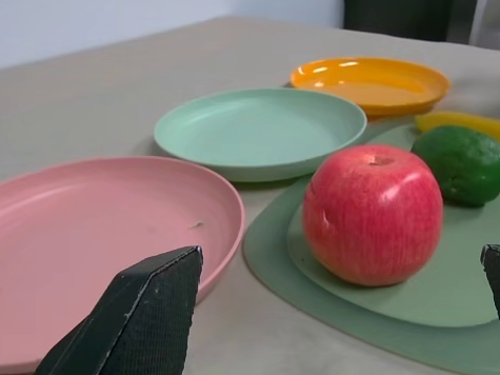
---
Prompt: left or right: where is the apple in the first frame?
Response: right

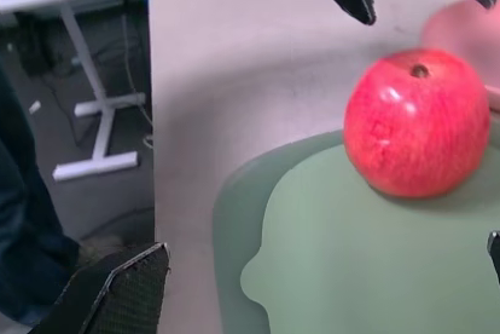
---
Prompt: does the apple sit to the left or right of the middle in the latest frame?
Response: right

